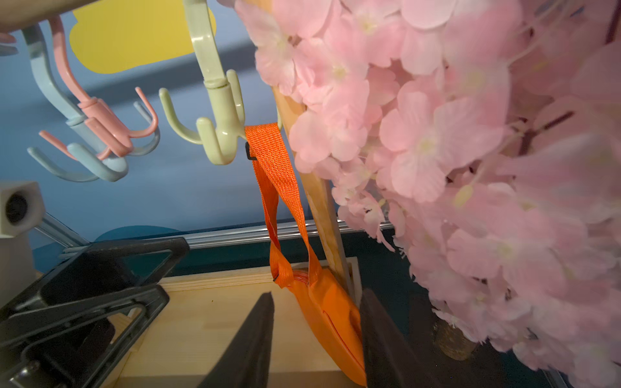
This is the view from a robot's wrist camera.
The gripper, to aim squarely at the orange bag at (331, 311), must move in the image down.
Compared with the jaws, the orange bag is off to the right.
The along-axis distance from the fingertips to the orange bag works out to 98 mm.
